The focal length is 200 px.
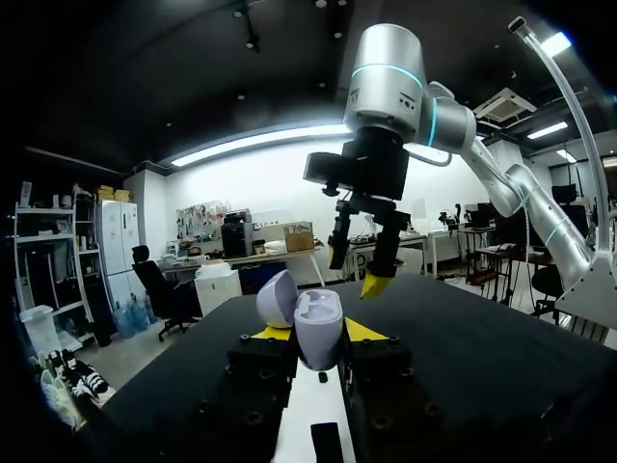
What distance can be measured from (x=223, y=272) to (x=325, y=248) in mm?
1602

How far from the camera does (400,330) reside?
0.323m

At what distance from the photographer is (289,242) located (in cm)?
247.7

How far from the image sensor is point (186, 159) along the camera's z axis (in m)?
2.601

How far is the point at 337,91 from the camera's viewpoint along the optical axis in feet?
7.600

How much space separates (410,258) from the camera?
2774 millimetres

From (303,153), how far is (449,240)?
2930 millimetres

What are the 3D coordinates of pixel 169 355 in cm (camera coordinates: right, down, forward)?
(-29.9, 21.9, 26.5)

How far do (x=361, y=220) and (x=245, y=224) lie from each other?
1683 millimetres

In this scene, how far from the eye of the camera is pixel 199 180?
10.034ft

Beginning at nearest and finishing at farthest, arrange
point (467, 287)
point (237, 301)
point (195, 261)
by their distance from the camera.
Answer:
point (237, 301)
point (467, 287)
point (195, 261)

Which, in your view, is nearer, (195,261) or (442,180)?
(195,261)

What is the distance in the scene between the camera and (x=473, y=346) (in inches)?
8.21

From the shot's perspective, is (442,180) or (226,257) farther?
(442,180)

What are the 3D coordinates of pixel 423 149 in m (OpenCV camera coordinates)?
(1.810, -1.685, 3.048)

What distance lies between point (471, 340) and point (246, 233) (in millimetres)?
2748

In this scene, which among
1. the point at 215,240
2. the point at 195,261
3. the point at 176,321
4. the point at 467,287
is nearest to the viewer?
the point at 176,321

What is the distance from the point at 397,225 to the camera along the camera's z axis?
0.193 meters

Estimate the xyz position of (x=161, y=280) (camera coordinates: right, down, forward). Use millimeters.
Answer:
(-1575, 364, 1505)

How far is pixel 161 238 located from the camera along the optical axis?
9.328 ft

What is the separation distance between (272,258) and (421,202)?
2225mm

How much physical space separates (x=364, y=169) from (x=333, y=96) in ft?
10.697

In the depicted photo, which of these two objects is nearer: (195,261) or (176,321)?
(176,321)
